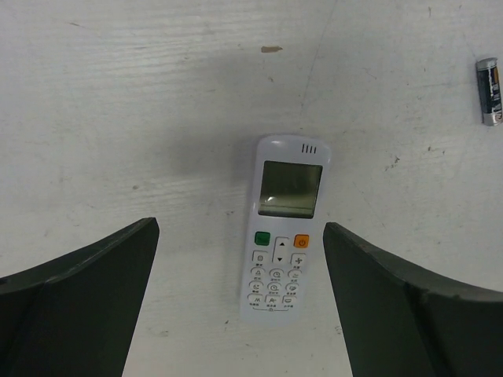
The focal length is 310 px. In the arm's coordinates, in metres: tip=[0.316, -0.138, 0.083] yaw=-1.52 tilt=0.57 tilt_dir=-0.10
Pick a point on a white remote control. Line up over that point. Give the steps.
White remote control: pixel (292, 162)
Spot straight below the gripper: (235, 186)
Gap right in the image ≈ 0.034 m
Gap up in the image ≈ 0.021 m
Image right, in the arm's axes = (cos(yaw), sin(yaw)) = (cos(-1.52), sin(-1.52)) = (0.051, -0.999)
Image up, in the arm's axes = (-sin(yaw), cos(yaw)) = (0.999, 0.051)
Move = gap right × image right + gap up × image up = 0.034 × (0.051, -0.999) + 0.021 × (0.999, 0.051) = (0.023, -0.033) m
Target = tip + move = (0.316, -0.138) + (0.023, -0.033) = (0.339, -0.171) m
Distance to move = √(0.023² + (-0.033)²) = 0.040 m
Lined up before the move (within 0.02 m)? 0.040 ≥ 0.02, so no
